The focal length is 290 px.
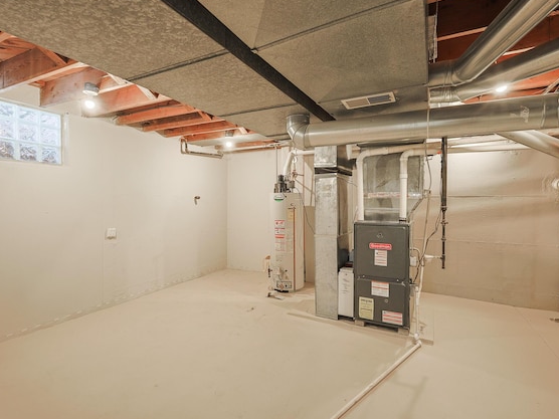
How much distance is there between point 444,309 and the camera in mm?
3472

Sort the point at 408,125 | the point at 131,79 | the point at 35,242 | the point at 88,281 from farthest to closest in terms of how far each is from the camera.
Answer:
the point at 88,281, the point at 35,242, the point at 408,125, the point at 131,79

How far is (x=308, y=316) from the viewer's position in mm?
3295

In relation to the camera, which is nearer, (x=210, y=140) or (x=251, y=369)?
(x=251, y=369)

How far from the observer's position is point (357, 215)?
3.17m

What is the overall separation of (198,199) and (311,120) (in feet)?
9.21

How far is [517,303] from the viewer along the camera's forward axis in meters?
3.65

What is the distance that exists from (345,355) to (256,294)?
1776 mm

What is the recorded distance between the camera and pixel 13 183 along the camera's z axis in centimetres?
257

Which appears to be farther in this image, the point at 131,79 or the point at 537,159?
the point at 537,159

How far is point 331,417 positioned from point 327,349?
0.83 metres

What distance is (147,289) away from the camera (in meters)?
3.93

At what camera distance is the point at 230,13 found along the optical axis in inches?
46.9

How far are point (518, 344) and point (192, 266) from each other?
4157 millimetres

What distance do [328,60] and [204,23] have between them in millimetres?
698

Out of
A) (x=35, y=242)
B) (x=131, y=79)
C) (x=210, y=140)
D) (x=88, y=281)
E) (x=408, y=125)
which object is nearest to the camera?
(x=131, y=79)

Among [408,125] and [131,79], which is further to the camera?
[408,125]

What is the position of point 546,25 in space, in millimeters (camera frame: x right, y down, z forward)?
(1658, -1147, 1866)

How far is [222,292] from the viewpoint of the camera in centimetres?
407

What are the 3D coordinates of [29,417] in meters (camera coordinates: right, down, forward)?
(-1.52, 1.26, 1.67)

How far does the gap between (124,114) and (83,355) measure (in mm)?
2620

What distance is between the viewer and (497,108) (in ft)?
6.38

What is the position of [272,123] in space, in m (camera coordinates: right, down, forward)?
(-0.07, -0.81, 2.68)
